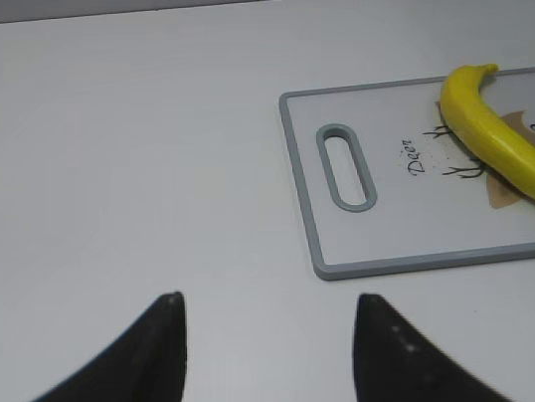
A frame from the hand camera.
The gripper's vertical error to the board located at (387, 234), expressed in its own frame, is 0.09 m down.
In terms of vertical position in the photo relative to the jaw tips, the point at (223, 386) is further down.
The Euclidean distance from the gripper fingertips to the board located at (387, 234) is 0.29 m.
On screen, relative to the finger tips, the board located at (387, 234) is higher.
